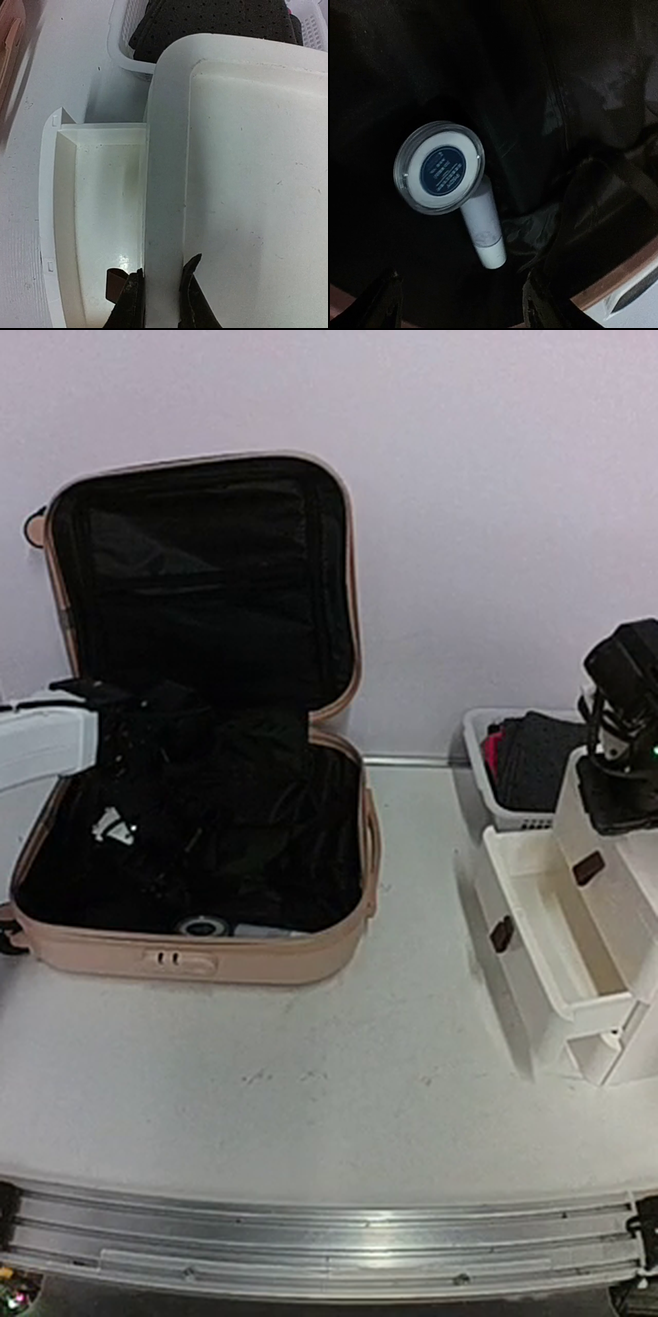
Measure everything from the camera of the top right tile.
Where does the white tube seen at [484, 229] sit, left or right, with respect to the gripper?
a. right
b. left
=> a.
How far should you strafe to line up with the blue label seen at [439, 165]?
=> Left: 0.016 meters.
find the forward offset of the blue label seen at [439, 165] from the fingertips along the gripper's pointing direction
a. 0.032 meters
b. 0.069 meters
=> b.
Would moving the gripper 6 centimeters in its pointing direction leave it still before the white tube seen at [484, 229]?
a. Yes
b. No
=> a.
